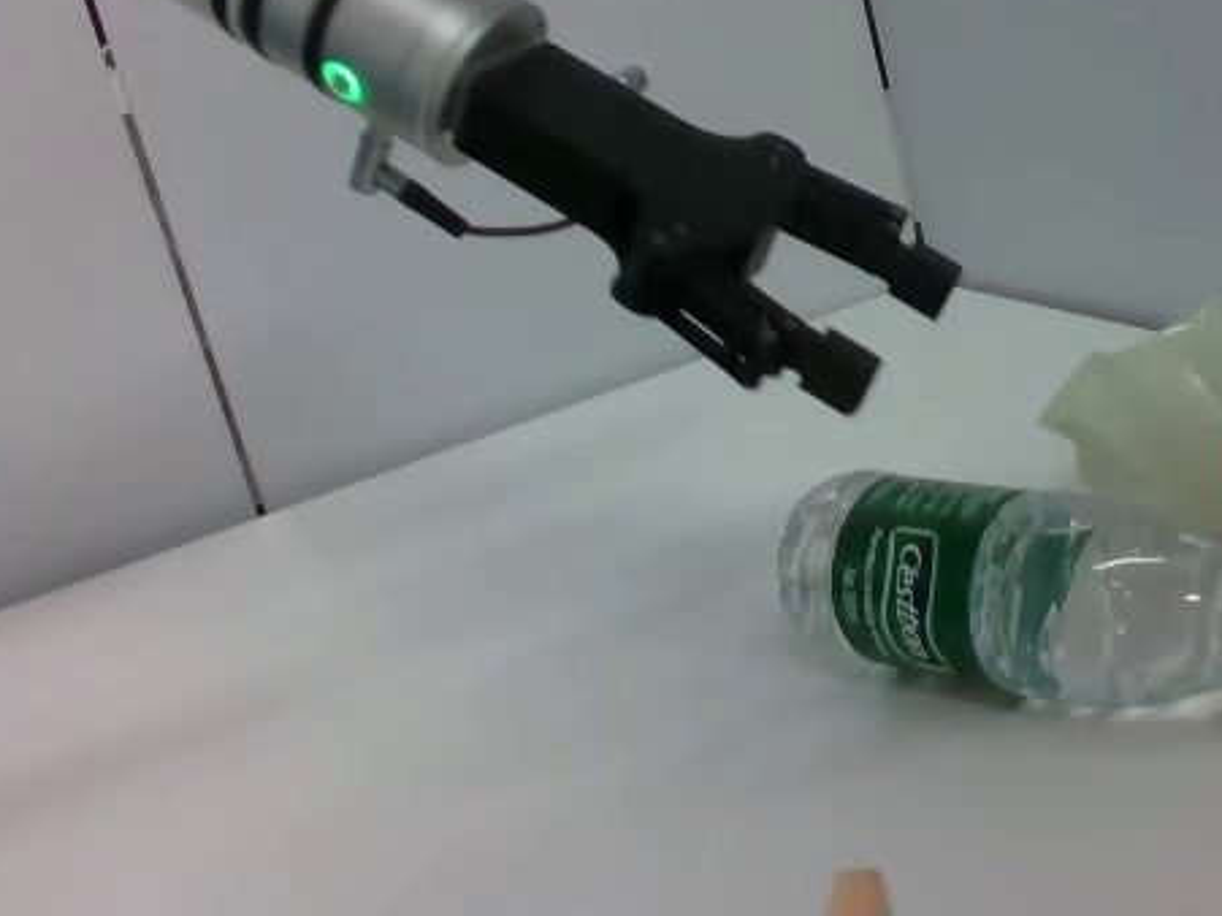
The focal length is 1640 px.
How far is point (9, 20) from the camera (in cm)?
77.6
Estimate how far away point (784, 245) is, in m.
0.970
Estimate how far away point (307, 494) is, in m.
0.873
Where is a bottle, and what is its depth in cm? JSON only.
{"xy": [1055, 589], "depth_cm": 45.8}
